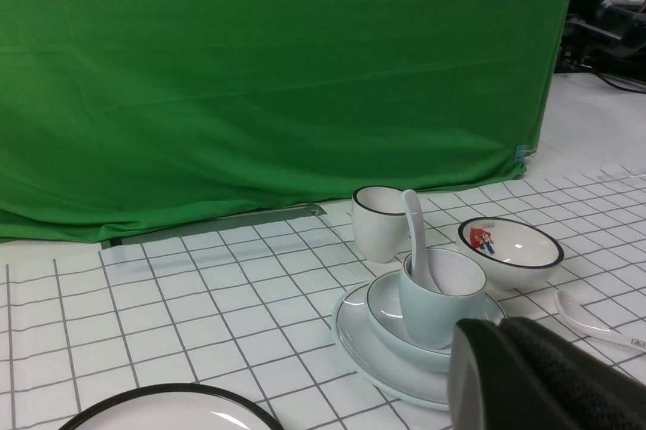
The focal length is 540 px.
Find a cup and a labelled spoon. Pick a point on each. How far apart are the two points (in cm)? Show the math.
Cup: pixel (380, 224), depth ≈ 61.1 cm
Labelled spoon: pixel (579, 320), depth ≈ 56.8 cm
Offset in the image plane ≈ 22.4 cm
Depth offset = 61.1 − 56.8 = 4.3 cm
Distance = √(offset in the image plane² + depth offset²) = √(22.4² + 4.3²) = 22.8 cm
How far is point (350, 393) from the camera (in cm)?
46.3
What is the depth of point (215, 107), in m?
0.667
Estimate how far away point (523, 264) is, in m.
0.628
